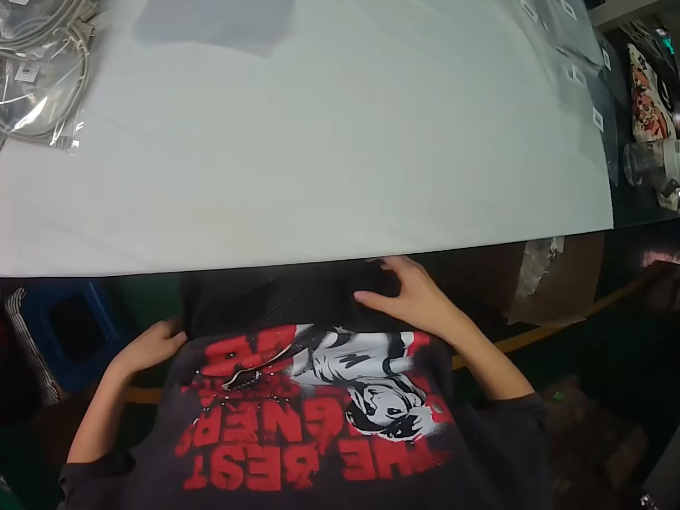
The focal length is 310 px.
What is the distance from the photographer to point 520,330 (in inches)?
30.76

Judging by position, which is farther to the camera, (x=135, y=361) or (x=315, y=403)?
(x=135, y=361)

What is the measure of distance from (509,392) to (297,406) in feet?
0.810

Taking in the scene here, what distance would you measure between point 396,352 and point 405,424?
0.374 ft

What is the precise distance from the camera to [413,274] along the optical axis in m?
0.330

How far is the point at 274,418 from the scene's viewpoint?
0.752ft

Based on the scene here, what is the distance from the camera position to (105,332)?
0.724 metres

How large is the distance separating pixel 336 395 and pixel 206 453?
12.4cm

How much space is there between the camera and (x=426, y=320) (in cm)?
32.9

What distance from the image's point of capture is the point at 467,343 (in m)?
0.322

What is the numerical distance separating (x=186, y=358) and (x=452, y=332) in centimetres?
31.8

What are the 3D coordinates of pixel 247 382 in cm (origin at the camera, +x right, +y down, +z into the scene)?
(-9.7, 14.2, 31.2)

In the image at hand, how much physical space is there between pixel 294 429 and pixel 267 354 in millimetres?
101

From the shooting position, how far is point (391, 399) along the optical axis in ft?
0.873

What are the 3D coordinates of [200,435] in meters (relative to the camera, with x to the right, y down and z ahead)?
(-0.109, 0.155, 0.211)

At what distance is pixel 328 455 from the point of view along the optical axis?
0.205 meters

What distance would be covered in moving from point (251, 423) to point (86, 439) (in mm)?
241

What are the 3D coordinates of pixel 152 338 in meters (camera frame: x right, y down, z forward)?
(-0.234, 0.112, 0.334)

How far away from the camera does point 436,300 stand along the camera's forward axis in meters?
0.329
